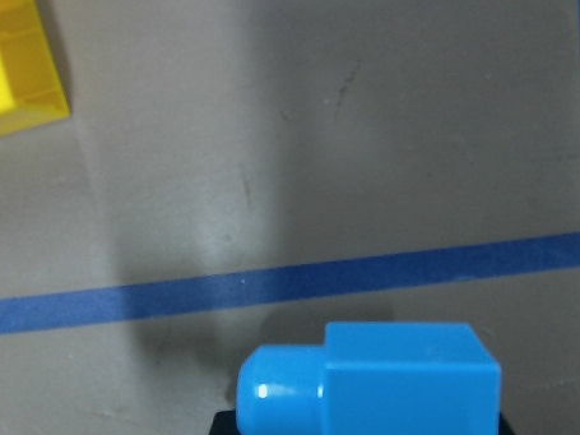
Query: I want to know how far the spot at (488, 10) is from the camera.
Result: 0.156 meters
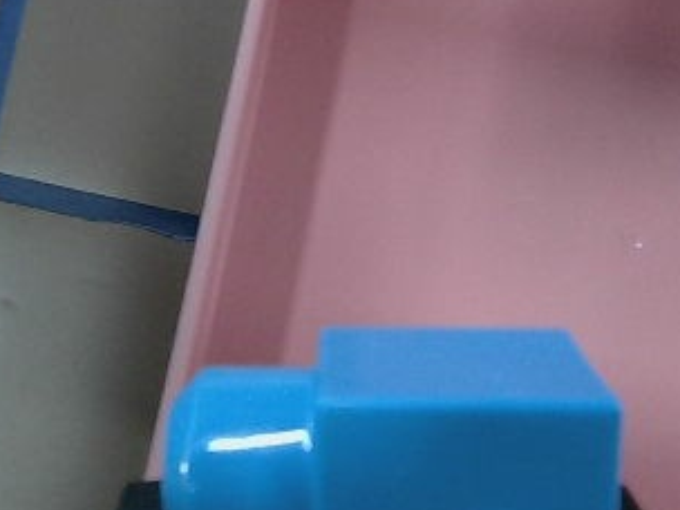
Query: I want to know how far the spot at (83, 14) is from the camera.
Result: 0.372 meters
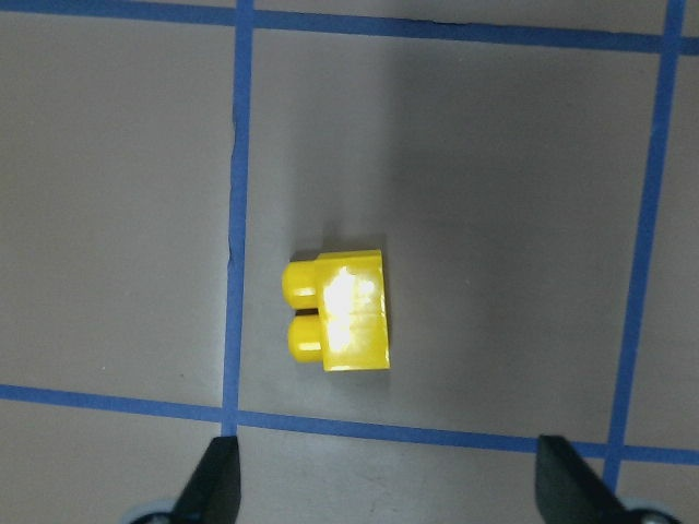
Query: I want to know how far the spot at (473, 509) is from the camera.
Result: 0.320 meters
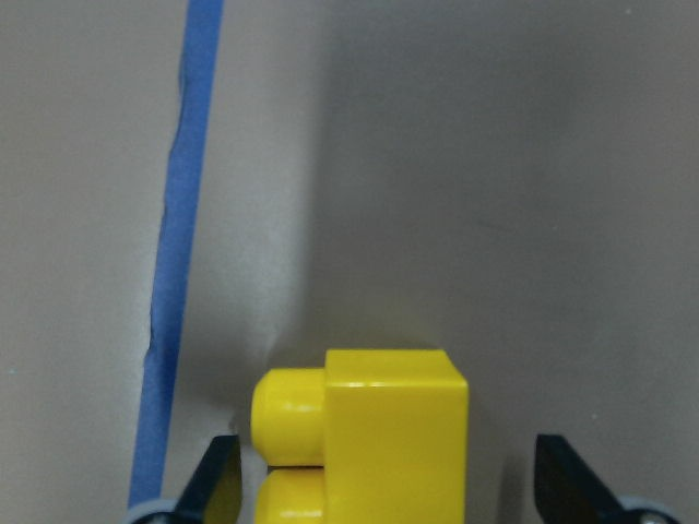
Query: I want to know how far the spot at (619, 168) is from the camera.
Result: 0.158 meters
